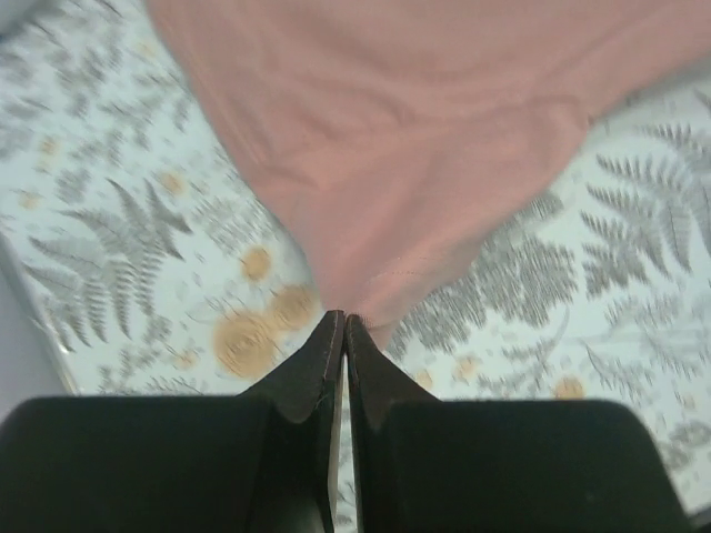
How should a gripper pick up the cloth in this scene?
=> Pinch a corner or edge of it gently and lift slowly so that it doesn't slip or bunch up.
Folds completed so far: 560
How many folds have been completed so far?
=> 560 folds
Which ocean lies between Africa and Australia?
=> The Indian Ocean lies between Africa and Australia.
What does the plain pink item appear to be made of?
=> It appears to be made of soft, thin fabric.
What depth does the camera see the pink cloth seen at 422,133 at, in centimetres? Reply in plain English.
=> The pink cloth seen at 422,133 lies at roughly 28.1 cm from the camera.
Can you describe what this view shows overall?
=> A pink cloth lies spread over a white surface printed with grey ferns, leaves and yellowish flowers. The dark jaws of a gripper reach in from the bottom of the view, with their tips at the cloth's lower corner.
